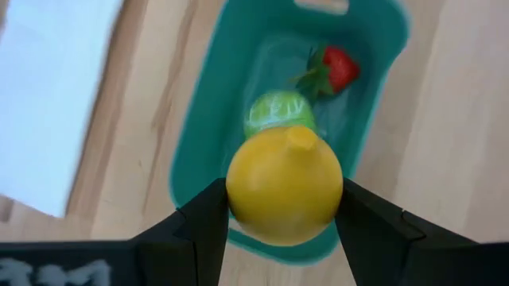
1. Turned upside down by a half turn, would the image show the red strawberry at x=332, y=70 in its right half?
no
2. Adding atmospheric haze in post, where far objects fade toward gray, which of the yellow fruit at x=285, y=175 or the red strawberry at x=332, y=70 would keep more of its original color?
the yellow fruit
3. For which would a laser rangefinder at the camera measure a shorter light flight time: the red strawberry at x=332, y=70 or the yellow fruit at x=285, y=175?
the yellow fruit
